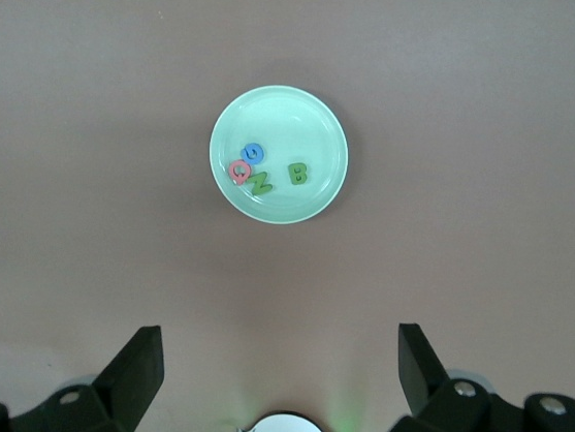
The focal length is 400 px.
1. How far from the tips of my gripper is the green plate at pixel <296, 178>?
43.3 cm
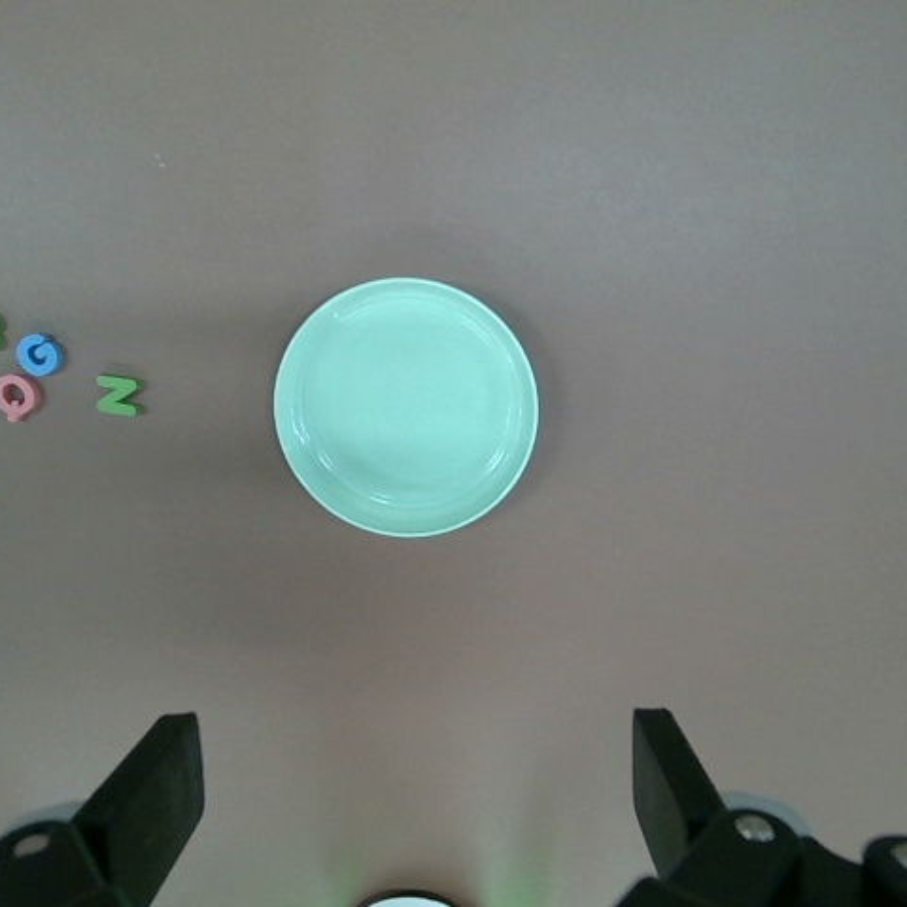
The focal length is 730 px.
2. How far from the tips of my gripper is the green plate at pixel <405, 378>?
41.9 cm
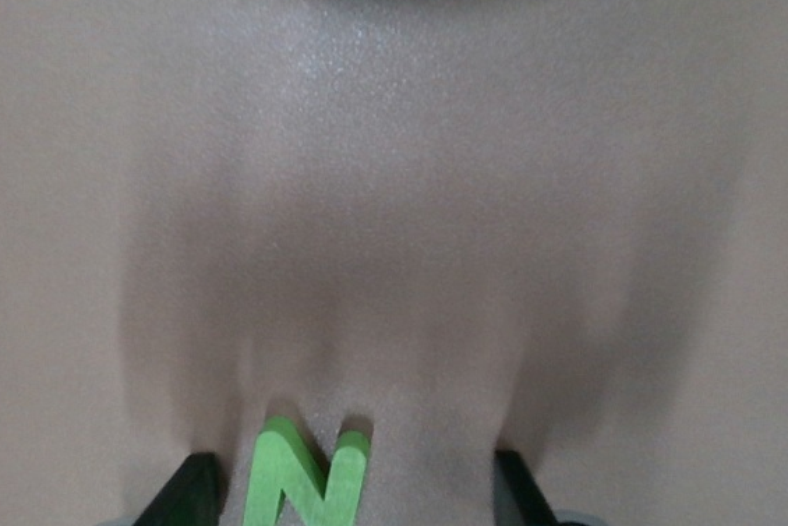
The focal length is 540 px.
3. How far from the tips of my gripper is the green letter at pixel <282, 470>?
2.9 cm
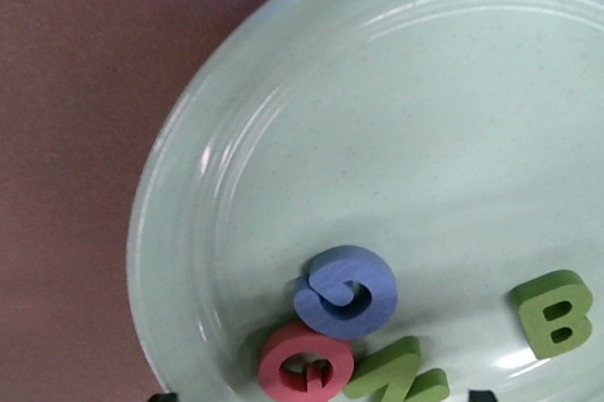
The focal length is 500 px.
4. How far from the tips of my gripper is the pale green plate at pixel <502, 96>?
10.9 cm
